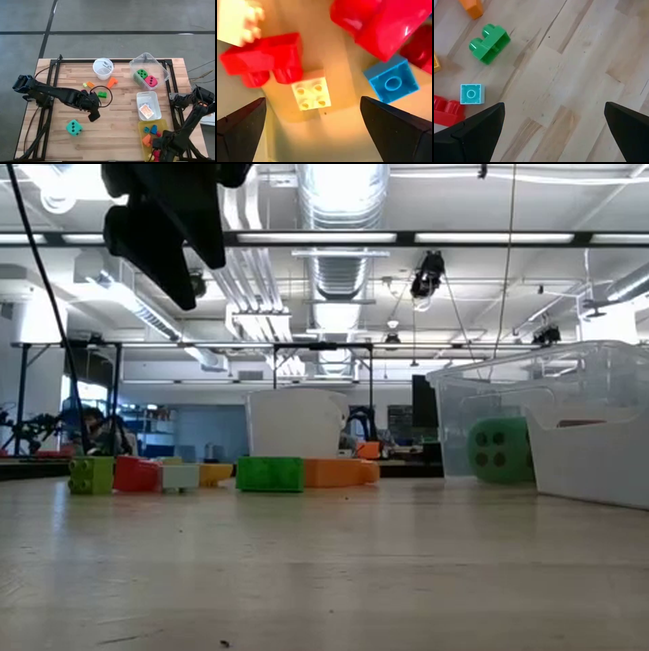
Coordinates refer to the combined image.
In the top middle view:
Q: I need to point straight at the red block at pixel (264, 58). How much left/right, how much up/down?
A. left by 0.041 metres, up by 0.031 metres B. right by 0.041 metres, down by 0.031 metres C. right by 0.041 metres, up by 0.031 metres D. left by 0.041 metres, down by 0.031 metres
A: A
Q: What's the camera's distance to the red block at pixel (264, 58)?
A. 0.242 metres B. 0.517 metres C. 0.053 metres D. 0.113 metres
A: D
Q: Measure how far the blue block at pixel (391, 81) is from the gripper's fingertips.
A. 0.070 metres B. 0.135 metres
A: A
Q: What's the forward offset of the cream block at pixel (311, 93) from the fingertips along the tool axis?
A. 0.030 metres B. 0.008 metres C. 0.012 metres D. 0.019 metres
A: A
